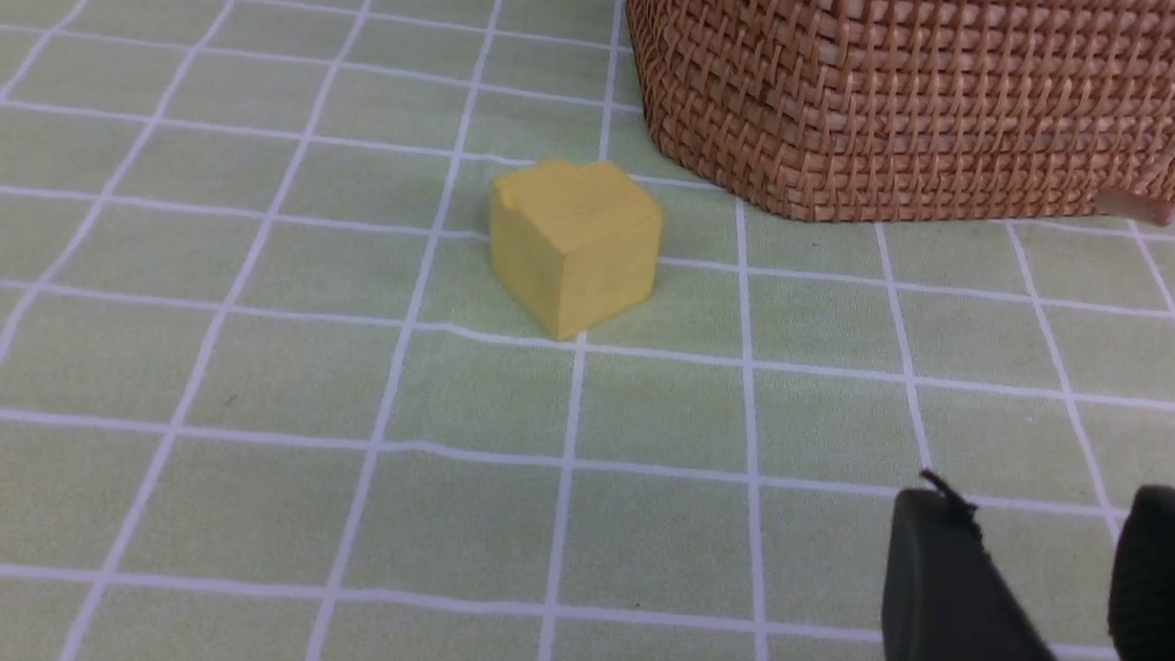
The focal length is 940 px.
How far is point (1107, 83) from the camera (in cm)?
30.0
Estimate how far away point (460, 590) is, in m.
0.216
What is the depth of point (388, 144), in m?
0.324
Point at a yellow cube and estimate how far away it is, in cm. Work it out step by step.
Position in the image: (574, 243)
Endpoints: (568, 338), (578, 164)
Apparent span = √((578 − 568)² + (338 − 164)²) = 174 px
Real span ≈ 5.0 cm
Depth = focal length × real span / apparent span = 940 × 5.0 / 174 = 27.0 cm
